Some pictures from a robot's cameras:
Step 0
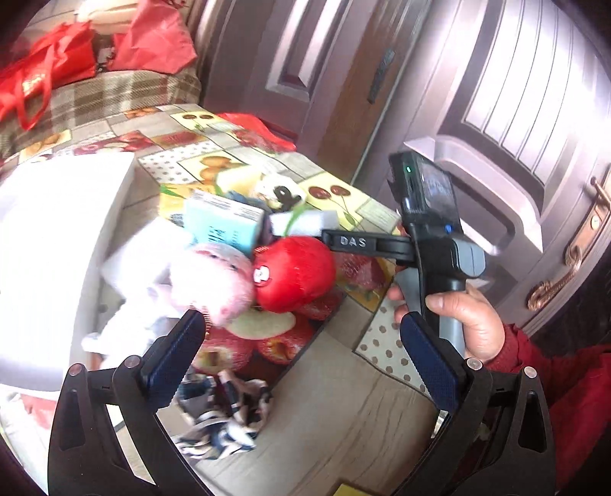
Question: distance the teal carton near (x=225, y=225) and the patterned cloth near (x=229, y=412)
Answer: Roughly 15.2 cm

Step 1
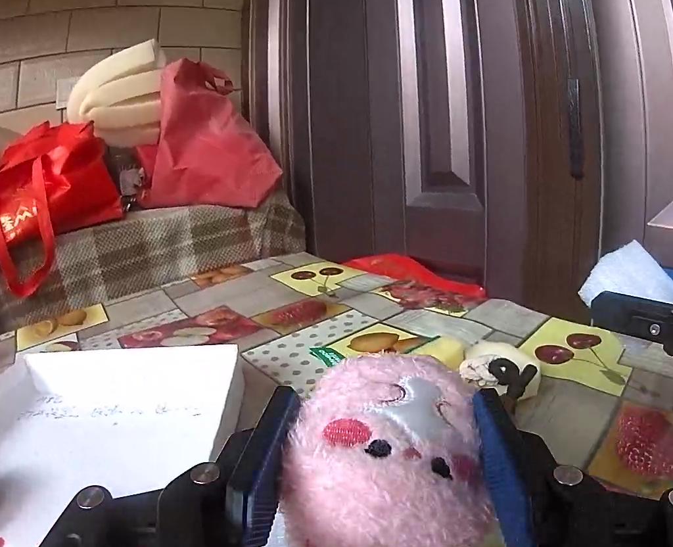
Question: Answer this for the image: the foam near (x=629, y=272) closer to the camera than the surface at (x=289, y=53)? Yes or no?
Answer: Yes

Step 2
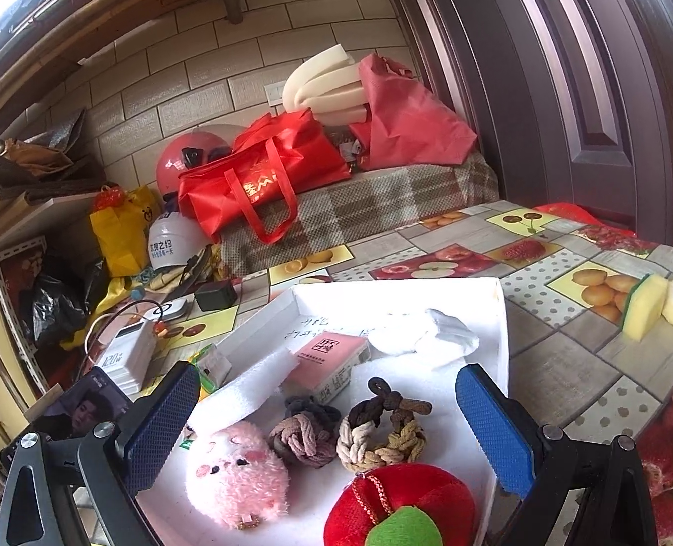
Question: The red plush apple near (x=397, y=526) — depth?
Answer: Roughly 8.2 cm

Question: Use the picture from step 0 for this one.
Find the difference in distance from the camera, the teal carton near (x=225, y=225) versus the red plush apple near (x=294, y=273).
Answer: Roughly 4.1 cm

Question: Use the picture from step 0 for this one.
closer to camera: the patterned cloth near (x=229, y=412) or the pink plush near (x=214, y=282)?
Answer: The patterned cloth

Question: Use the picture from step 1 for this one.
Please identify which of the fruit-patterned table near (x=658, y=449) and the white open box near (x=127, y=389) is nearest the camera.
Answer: The fruit-patterned table

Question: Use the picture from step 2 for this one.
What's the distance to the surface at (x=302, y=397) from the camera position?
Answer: Roughly 21.6 cm

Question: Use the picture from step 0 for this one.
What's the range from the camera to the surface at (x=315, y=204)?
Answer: Roughly 35.1 cm

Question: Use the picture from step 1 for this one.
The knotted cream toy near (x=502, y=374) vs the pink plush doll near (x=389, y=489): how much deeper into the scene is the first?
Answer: Roughly 18.7 cm

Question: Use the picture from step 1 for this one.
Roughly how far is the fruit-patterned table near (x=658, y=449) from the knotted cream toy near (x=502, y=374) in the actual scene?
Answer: Roughly 13.5 cm

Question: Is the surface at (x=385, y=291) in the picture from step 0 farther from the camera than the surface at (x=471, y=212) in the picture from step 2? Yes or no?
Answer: No

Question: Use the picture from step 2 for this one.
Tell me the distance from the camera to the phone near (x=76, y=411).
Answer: Roughly 18.7 cm

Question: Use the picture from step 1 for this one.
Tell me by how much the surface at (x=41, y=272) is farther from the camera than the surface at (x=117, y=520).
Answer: Roughly 50.7 cm

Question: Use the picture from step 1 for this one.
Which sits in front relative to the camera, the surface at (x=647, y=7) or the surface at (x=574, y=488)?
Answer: The surface at (x=574, y=488)

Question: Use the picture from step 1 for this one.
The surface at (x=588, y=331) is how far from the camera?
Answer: Roughly 37.7 cm

